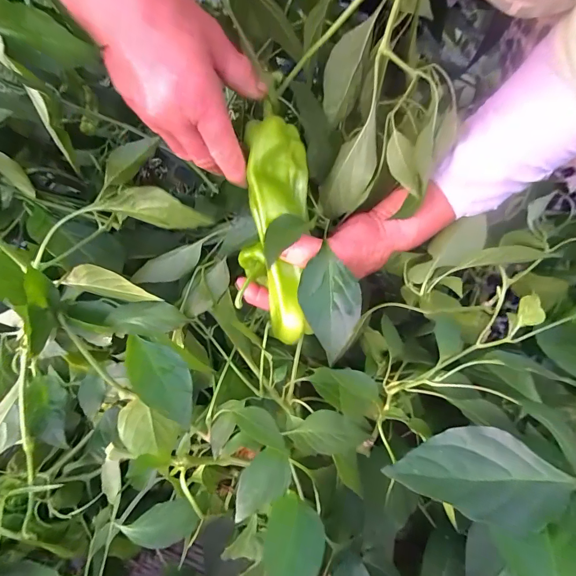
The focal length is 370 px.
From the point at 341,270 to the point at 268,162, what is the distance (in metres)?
0.101

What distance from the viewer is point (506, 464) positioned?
21.6cm

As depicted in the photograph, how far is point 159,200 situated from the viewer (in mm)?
273

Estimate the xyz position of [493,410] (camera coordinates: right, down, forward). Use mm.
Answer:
(136, 81, 246)

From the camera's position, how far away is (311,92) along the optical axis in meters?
0.335

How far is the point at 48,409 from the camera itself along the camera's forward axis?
0.312 meters

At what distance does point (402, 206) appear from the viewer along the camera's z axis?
30.5cm

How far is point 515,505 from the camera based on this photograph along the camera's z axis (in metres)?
0.198

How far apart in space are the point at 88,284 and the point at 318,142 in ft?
0.773

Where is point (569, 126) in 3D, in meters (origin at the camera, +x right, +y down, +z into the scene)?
(0.207, -0.119, 0.273)

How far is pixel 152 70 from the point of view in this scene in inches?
8.99

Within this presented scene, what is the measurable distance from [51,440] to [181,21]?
325 millimetres

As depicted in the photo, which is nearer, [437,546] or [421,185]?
[421,185]

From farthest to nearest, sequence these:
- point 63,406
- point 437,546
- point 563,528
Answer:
point 437,546 > point 63,406 > point 563,528

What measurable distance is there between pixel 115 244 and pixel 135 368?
0.127 m

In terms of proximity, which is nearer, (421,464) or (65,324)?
(421,464)

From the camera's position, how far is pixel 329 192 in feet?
1.103

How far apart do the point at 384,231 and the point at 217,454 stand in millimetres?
224

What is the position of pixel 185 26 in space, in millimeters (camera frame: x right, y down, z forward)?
(-62, -159, 225)

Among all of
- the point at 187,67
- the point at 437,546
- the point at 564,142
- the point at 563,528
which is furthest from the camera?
the point at 437,546

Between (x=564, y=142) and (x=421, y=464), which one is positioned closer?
(x=421, y=464)

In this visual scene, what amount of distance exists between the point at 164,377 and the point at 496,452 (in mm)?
225

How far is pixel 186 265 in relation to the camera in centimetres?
34.3
